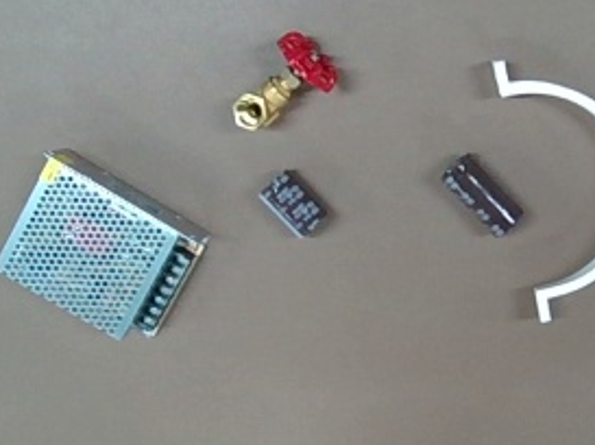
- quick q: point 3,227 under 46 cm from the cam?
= No.
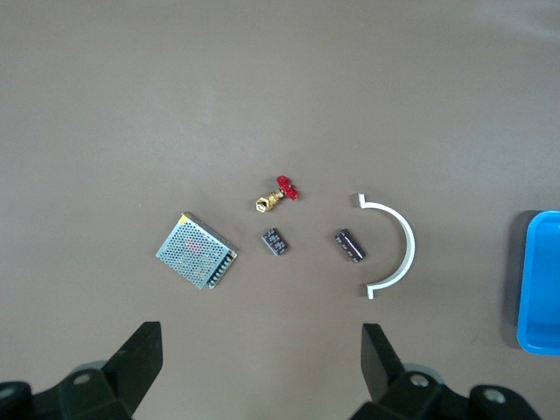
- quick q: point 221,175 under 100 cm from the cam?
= Yes.
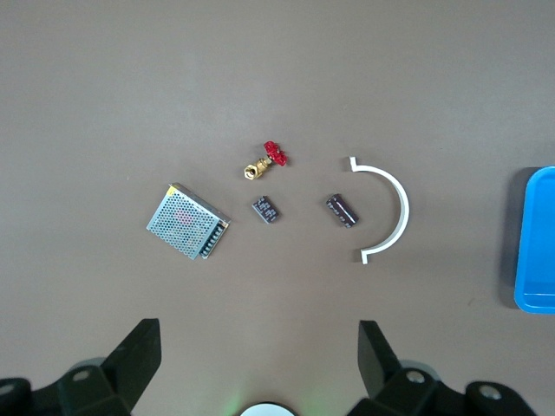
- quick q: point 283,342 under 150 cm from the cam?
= Yes.
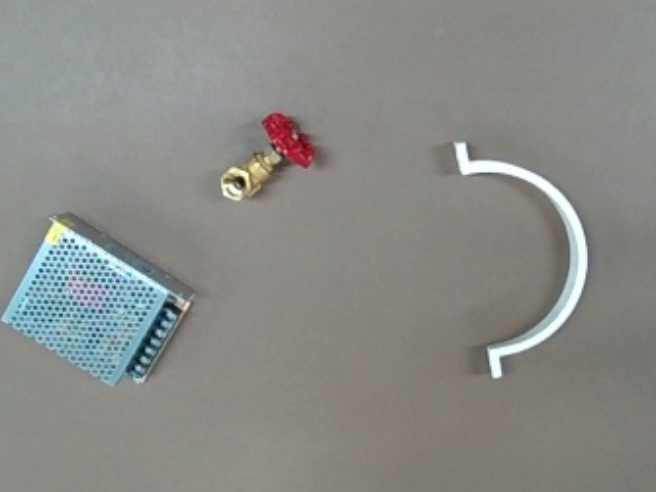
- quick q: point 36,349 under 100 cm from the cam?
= Yes.
